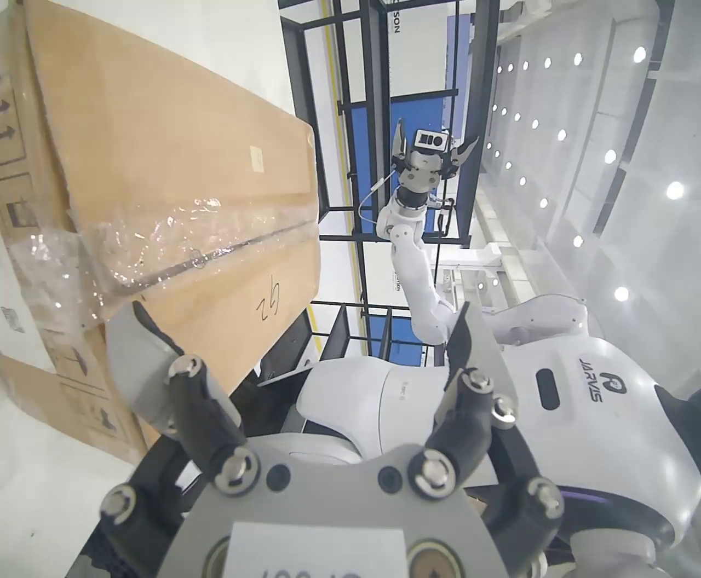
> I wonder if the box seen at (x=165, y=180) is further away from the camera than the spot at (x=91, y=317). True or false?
True
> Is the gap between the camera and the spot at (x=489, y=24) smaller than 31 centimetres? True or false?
False
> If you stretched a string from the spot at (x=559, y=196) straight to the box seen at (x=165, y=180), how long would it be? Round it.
Approximately 581 centimetres
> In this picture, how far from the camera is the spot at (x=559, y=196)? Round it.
Approximately 420 centimetres
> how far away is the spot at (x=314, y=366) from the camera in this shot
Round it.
Approximately 65 centimetres
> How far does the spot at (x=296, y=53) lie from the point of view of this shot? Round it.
Approximately 100 centimetres
